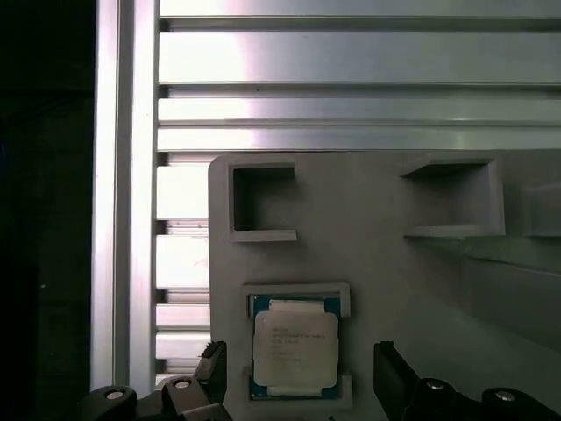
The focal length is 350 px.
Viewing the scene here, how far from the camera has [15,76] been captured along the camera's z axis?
1049 mm

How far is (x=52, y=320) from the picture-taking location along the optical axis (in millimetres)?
1034

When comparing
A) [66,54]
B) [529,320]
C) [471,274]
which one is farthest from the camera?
[66,54]

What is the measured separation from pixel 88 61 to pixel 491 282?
3.976 ft

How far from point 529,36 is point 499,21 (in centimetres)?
2.0

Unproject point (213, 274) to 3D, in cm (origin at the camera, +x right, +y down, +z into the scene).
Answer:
(-3.7, 3.3, 19.4)

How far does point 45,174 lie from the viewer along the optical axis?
3.426ft

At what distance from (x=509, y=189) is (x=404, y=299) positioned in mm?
87

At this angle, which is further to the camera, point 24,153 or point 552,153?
point 24,153

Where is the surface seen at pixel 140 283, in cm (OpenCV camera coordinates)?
(-8.0, 4.0, 20.1)

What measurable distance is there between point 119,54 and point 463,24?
0.671ft

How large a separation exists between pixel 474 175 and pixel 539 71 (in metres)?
0.09

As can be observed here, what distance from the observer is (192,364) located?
200mm

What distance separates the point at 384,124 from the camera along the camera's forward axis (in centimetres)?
20.4

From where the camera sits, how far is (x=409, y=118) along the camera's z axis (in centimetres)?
20.3

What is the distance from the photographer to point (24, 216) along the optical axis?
1044 mm

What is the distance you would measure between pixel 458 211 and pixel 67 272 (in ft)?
3.73

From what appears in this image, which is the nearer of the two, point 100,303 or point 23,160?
point 100,303

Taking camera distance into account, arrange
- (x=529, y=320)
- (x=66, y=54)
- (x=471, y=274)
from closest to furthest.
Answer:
(x=529, y=320)
(x=471, y=274)
(x=66, y=54)

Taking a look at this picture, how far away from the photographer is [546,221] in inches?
7.02

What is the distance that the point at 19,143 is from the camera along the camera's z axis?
1.05 metres

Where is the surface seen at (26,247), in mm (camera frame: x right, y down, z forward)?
(-766, 98, 1042)

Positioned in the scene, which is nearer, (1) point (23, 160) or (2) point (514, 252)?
(2) point (514, 252)
